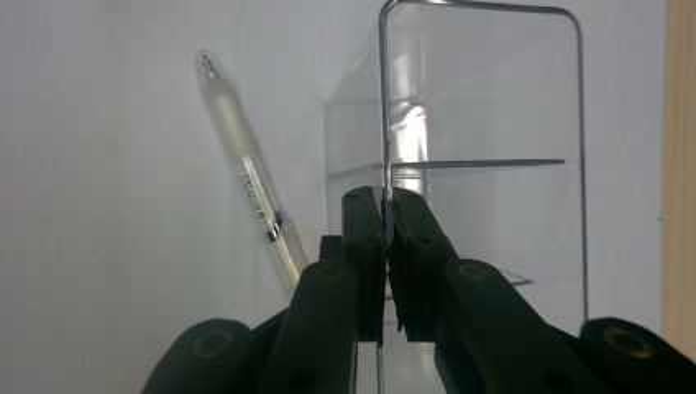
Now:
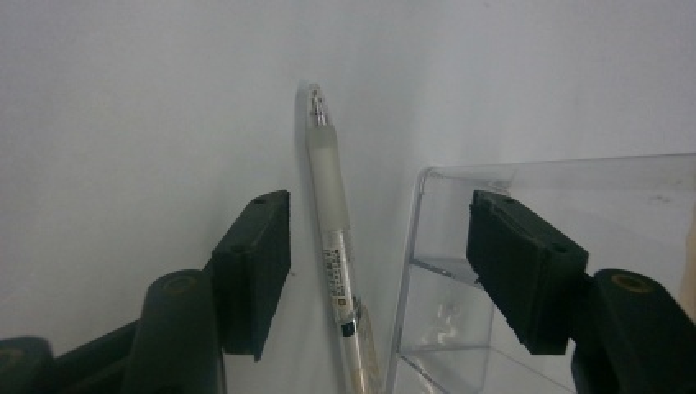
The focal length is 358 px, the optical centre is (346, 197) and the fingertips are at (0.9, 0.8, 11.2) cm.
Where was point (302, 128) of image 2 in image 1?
[203, 85]
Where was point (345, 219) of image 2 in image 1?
[252, 149]
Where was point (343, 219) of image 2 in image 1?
[249, 149]
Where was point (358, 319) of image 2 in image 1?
[279, 226]
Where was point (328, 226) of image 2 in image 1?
[237, 157]
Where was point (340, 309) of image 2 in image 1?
[261, 220]
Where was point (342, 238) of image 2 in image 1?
[250, 164]
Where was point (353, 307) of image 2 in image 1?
[273, 218]
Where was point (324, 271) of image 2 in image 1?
[244, 192]
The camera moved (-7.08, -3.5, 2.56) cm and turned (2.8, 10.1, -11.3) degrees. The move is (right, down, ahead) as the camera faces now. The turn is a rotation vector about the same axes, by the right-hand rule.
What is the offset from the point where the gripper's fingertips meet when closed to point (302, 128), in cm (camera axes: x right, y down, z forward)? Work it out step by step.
Same point in image 1: (203, 85)
Lens distortion: small
With the camera's turn undone = (203, 85) rotated by (-2.8, -10.1, 11.3) degrees = (153, 61)
Shift in x = 153 - 302 = -149 px
Pixels from centre = 153 - 346 = -193 px
Depth = (focal length · move right - pixels from centre · move ahead) / shift = (358 · (-7.08) - (-193) · 2.56) / (-149) = (-2534.64 - (-494.08)) / (-149) = -2040.56 / (-149) = 13.7 cm
Right of the camera = (x - centre x) · depth / focal length = (302 - 346) · 13.7 / 358 = -1.7 cm
Down from the camera = (y - centre y) · depth / focal length = (128 - 197) · 13.7 / 358 = -2.6 cm
Offset = (right, down, depth) - fingertips = (-1.7, -2.6, 13.7) - (0.9, 0.8, 11.2) = (-2.6, -3.4, 2.5) cm
If I closed now, would that point be between the fingertips? no
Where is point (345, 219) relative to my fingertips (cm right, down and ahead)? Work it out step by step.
Same point in image 1: (252, 149)
Lens distortion: small
With the camera's turn undone = (252, 149) rotated by (-2.8, -10.1, 11.3) degrees = (192, 139)
Shift in x = 192 - 345 = -153 px
Pixels from centre = 192 - 346 = -154 px
Depth = (focal length · move right - pixels from centre · move ahead) / shift = (358 · (-7.08) - (-154) · 2.56) / (-153) = (-2534.64 - (-394.24)) / (-153) = -2140.4 / (-153) = 14.0 cm
Right of the camera = (x - centre x) · depth / focal length = (345 - 346) · 14.0 / 358 = 0.0 cm
Down from the camera = (y - centre y) · depth / focal length = (219 - 197) · 14.0 / 358 = 0.9 cm
Offset = (right, down, depth) - fingertips = (0.0, 0.9, 14.0) - (0.9, 0.8, 11.2) = (-0.9, 0.1, 2.8) cm
If I closed now, would that point be between the fingertips? no
